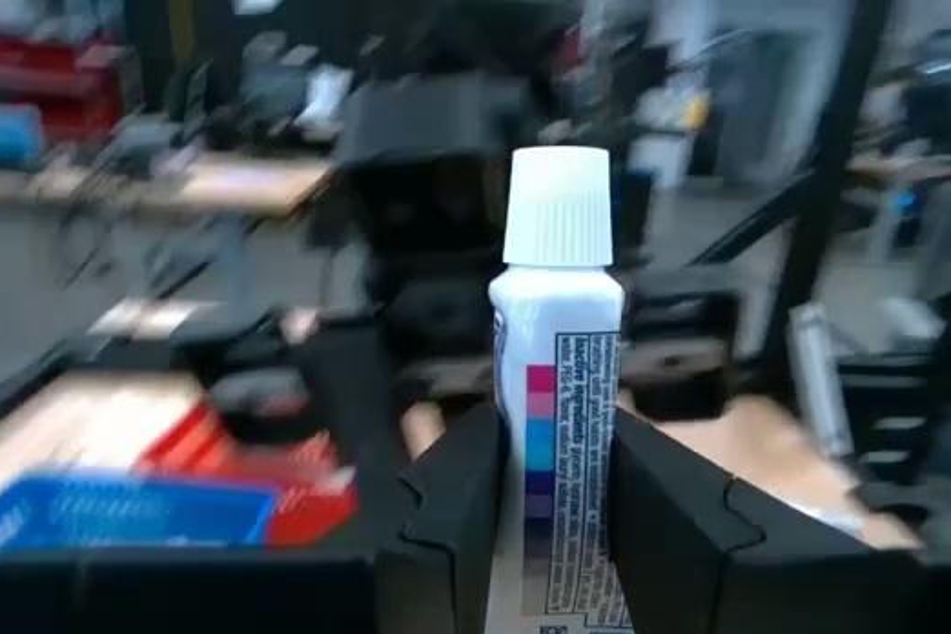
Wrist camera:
the white cap width, estimated - 0.015 meters
estimated depth of the small white tube - 0.096 meters
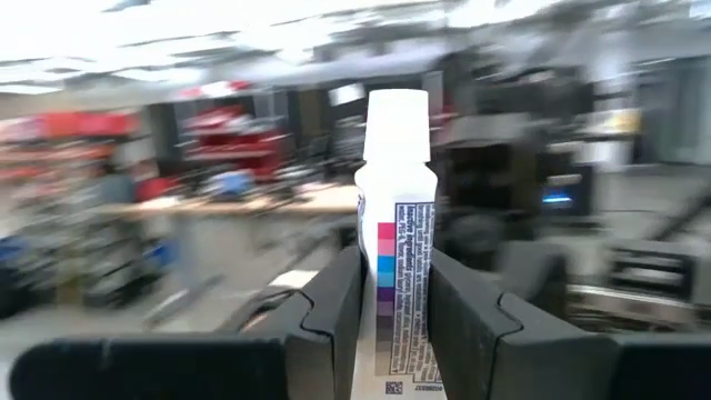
estimated depth of the white cap - 0.086 meters
